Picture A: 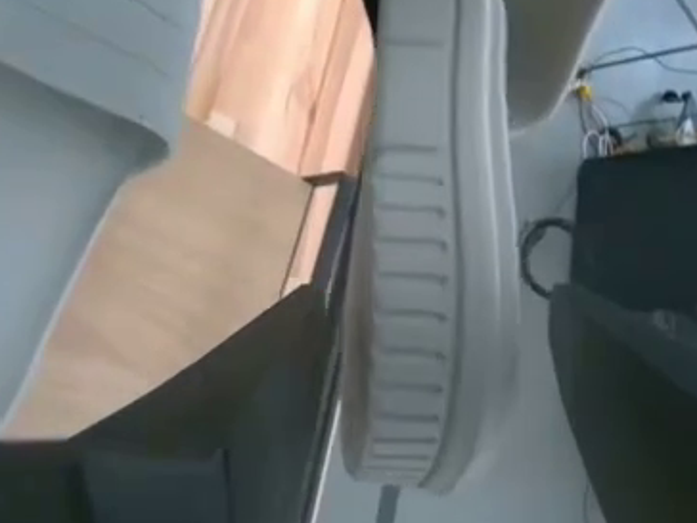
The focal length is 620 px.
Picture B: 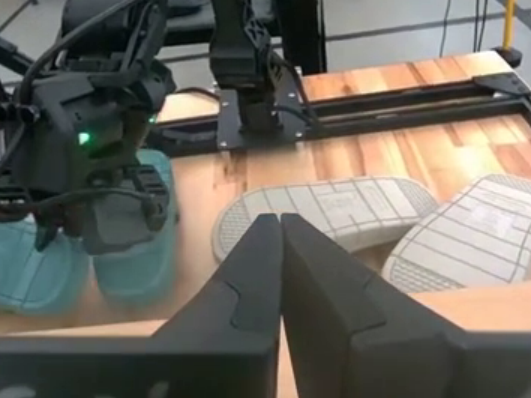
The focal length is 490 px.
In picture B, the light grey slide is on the right.
